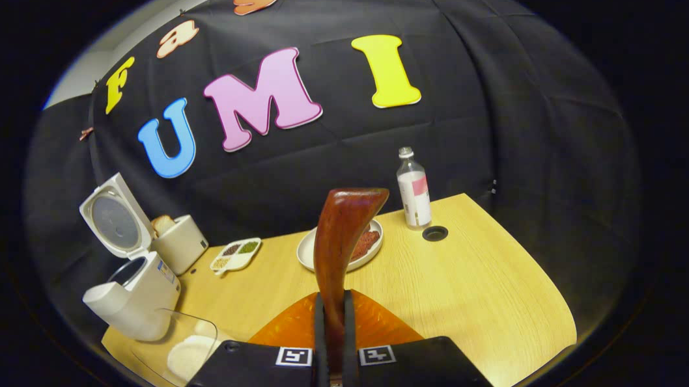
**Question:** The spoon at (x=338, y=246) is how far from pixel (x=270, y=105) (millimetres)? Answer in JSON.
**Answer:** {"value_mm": 608}

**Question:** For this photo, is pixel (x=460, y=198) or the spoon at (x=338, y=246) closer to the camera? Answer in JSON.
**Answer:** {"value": "spoon at (x=338, y=246)"}

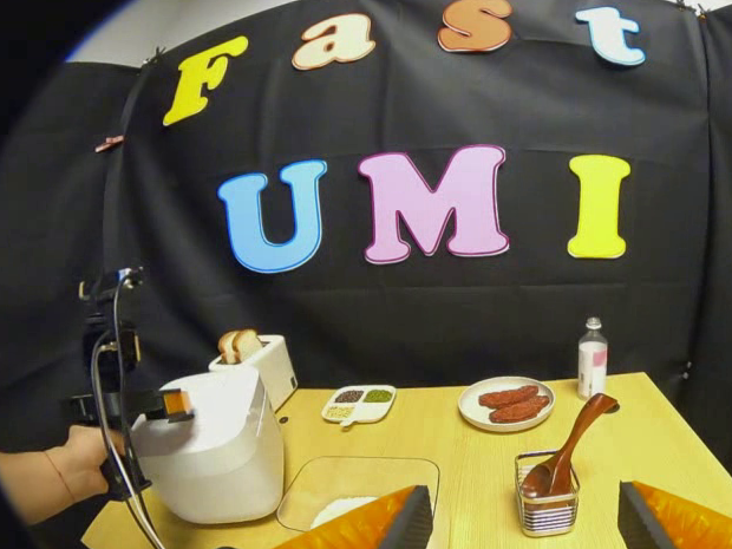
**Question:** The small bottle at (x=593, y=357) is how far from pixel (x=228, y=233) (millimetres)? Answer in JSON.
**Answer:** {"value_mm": 992}

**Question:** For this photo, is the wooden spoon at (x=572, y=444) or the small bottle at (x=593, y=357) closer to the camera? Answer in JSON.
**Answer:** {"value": "wooden spoon"}

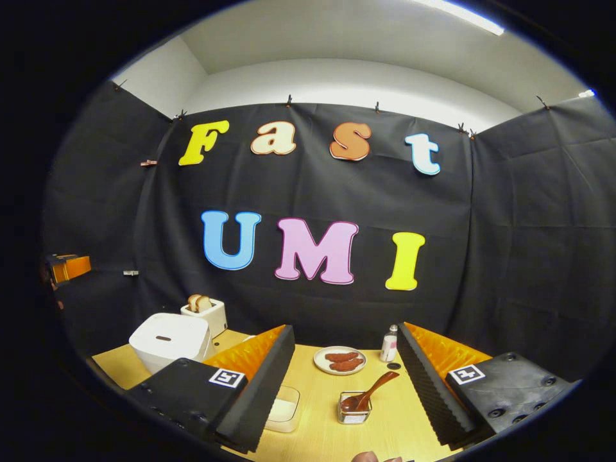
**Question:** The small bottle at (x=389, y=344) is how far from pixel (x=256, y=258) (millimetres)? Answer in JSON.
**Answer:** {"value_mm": 695}

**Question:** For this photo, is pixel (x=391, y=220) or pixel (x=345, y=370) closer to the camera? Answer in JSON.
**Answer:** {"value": "pixel (x=345, y=370)"}

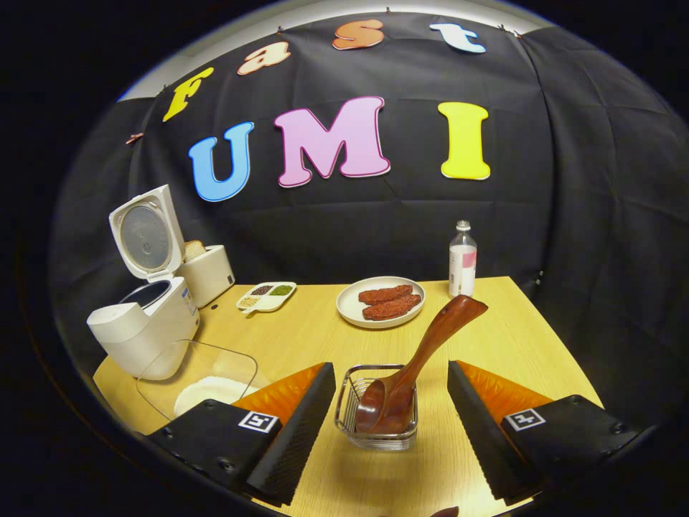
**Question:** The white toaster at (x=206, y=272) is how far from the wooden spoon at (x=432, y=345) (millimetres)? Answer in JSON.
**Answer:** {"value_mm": 711}

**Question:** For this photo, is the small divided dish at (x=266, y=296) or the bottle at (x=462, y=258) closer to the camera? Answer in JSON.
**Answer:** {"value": "bottle"}

